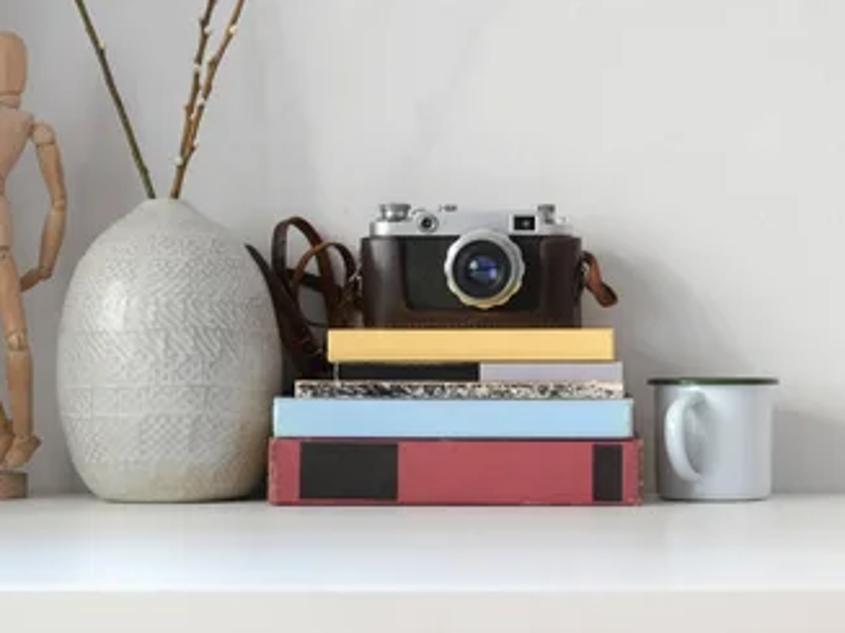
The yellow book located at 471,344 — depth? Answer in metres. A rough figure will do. Its depth is about 1.9 meters.
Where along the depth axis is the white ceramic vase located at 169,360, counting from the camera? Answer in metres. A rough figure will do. Approximately 1.8 meters.
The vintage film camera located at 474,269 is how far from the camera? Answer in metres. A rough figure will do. It's roughly 1.9 meters from the lens.
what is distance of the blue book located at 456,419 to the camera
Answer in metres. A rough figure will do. I'd estimate 1.8 meters.
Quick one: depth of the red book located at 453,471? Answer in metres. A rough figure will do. Approximately 1.8 meters.
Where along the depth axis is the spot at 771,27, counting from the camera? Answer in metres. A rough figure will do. Close to 2.0 meters.
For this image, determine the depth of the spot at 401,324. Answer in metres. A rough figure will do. 1.9 meters, roughly.
